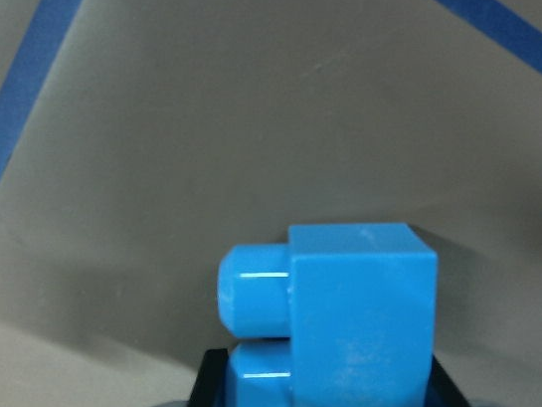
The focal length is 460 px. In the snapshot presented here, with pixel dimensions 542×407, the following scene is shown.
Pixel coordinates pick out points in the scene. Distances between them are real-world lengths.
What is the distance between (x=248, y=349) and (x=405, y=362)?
0.145 feet

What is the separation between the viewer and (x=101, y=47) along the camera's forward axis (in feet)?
0.439

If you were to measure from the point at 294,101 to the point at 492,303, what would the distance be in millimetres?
97

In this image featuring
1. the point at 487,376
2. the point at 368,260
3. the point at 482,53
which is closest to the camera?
the point at 368,260

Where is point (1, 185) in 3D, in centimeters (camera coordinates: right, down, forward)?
(-8.1, -0.5, 14.1)

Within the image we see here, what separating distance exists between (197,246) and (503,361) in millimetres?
117

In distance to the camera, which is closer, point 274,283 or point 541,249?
point 274,283

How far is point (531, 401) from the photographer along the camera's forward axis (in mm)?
167

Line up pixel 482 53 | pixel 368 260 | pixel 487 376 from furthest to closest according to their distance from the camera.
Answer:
pixel 487 376, pixel 482 53, pixel 368 260

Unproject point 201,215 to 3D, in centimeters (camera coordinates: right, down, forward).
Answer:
(-2.2, 0.4, 14.6)

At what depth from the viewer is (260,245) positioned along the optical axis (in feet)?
0.443

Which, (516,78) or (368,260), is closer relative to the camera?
(368,260)

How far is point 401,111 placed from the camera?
0.142m

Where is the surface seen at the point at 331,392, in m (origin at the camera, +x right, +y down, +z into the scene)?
(0.016, 0.051, 0.123)

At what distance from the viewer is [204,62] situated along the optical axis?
0.136 metres

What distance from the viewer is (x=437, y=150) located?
0.145 m

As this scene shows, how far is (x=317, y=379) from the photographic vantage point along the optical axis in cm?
12.2

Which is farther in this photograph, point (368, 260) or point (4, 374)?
point (4, 374)

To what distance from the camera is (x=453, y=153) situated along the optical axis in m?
0.145

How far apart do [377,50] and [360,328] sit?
0.266 ft

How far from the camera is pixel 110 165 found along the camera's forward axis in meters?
0.141

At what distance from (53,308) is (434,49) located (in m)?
0.144

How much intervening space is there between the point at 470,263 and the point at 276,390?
7.8 cm
